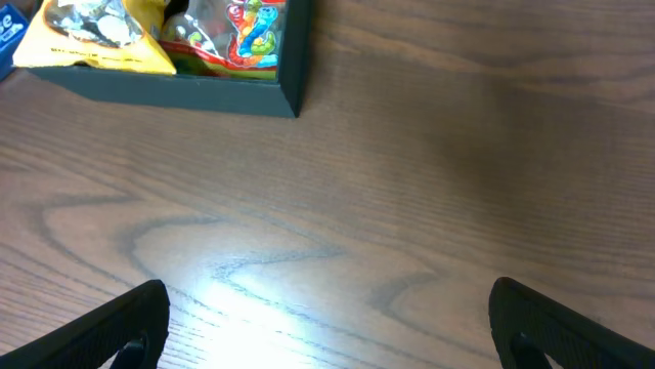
| the yellow snack packet at column 98, row 32 distance (gripper tips) (cm) | 26.4 |
| lateral correction for the box at column 244, row 96 | left |
| axial distance tip to the box at column 244, row 96 (cm) | 18.9 |
| wrist-cam vertical offset from the tool axis to the box at column 244, row 96 (cm; use signs: + is down) | -2.5 |
